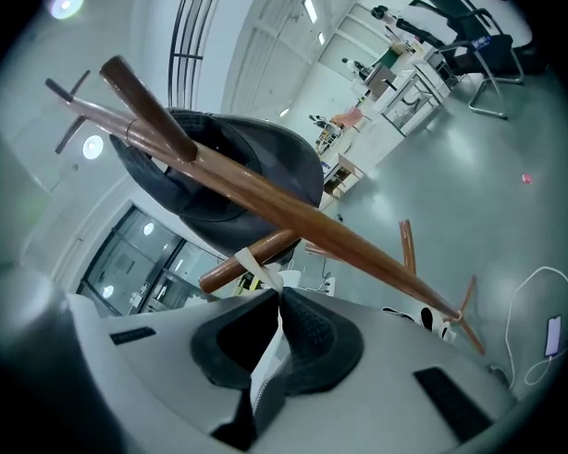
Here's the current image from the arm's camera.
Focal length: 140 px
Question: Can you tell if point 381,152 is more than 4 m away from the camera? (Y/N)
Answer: N

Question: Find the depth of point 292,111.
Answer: Relative to the camera, point 292,111 sits at a depth of 5.10 m.

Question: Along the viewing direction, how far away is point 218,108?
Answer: Point 218,108 appears at a camera distance of 1.55 m.

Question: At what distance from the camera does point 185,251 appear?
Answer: Point 185,251 appears at a camera distance of 3.12 m.

